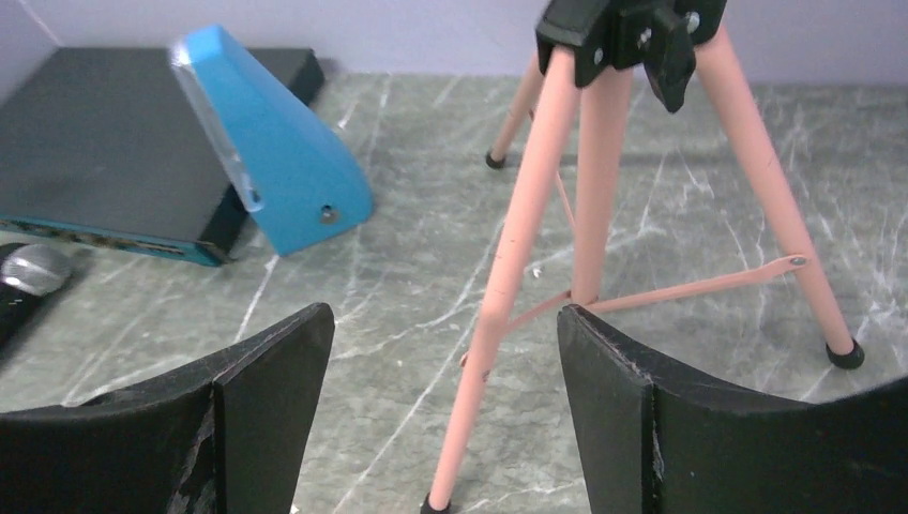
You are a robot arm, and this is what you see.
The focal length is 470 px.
Fingertips to the blue metronome, what's the distance, in inches? Return JSON.
=> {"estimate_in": 11.8}
